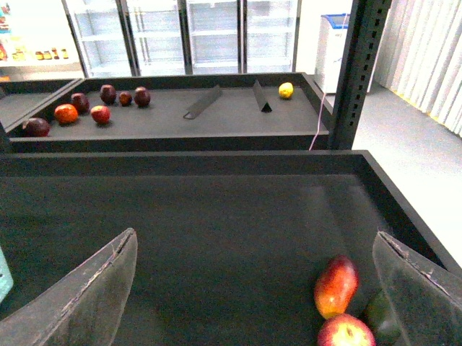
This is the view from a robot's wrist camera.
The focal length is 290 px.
1. Does the right side of the frame lie nearer to the apple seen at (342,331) than the left side does?
yes
2. If a pan meant to centre the orange-red fruit seen at (337,284) went the wrong way, which edge of the view would the orange-red fruit seen at (337,284) drift toward, right or left?
right
3. Between the apple and the image centre, which has the larger pixel x-coordinate, the object or the centre?
the object
